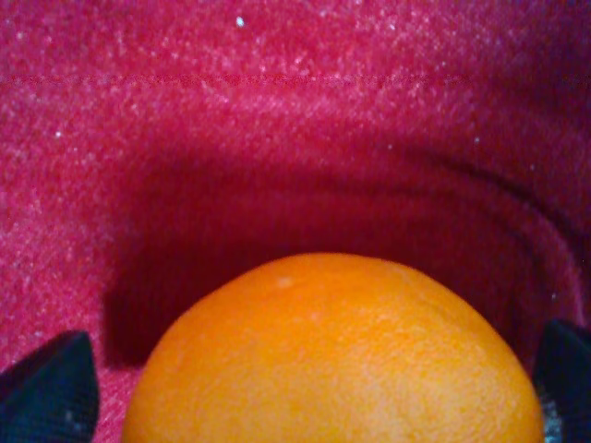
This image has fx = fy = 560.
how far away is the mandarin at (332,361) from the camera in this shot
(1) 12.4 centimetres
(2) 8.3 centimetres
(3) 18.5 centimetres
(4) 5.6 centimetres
2

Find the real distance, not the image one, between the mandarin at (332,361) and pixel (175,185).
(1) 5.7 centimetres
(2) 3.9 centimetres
1

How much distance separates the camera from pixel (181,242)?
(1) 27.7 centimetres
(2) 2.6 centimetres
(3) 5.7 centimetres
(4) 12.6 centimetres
4

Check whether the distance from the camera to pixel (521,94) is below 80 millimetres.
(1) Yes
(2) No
2

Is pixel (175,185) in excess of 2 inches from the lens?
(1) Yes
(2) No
1

